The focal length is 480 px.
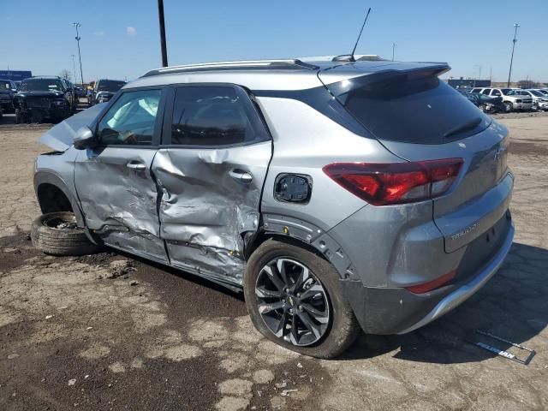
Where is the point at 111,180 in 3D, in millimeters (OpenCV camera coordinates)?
(-1362, -212, 4020)

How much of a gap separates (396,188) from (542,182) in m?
6.75

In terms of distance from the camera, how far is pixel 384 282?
8.41 feet

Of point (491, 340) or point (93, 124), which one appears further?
point (93, 124)

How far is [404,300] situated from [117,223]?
8.57 ft

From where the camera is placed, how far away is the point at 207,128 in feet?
10.9

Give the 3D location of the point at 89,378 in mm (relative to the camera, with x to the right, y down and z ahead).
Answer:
(-1108, 1036, 2875)

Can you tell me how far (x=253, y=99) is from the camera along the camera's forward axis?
309 centimetres

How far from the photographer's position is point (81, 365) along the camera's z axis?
118 inches

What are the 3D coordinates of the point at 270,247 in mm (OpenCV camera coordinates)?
(-24, 258, 2977)

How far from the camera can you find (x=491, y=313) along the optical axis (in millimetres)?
3543

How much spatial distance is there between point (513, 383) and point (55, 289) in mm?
3564

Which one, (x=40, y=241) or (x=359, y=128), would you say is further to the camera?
(x=40, y=241)

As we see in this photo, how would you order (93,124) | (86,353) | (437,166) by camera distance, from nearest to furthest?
(437,166) < (86,353) < (93,124)

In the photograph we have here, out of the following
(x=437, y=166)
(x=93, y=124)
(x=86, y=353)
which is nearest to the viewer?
(x=437, y=166)

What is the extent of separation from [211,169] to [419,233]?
1.44 m

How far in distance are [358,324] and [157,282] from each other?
2081 mm

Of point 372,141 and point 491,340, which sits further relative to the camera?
point 491,340

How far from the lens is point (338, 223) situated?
102 inches

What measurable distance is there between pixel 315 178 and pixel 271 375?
1.22m

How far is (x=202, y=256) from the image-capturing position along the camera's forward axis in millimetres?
3506

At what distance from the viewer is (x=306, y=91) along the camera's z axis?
2848 millimetres

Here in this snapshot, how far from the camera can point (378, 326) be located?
2.69 m
